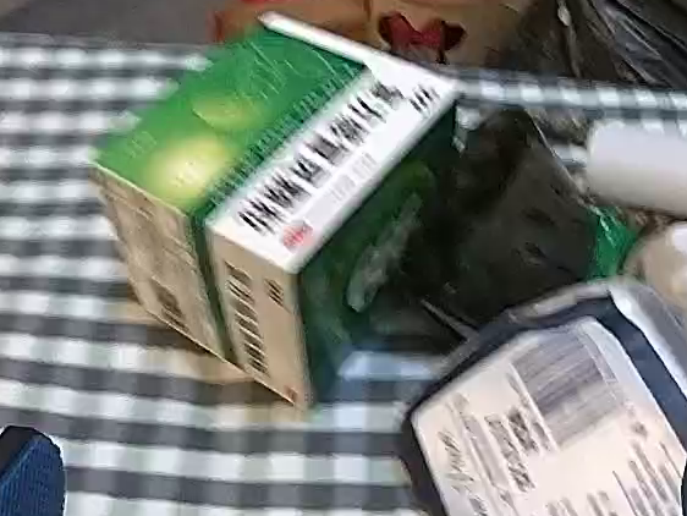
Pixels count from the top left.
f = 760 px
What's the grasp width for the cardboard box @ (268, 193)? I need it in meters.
Approximately 0.091 m
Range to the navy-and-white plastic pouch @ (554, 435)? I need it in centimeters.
Approximately 19.7 cm
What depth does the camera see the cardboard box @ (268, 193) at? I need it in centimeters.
Approximately 20.2 cm
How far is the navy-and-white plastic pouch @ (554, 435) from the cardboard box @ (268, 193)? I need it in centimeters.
Approximately 10.2 cm
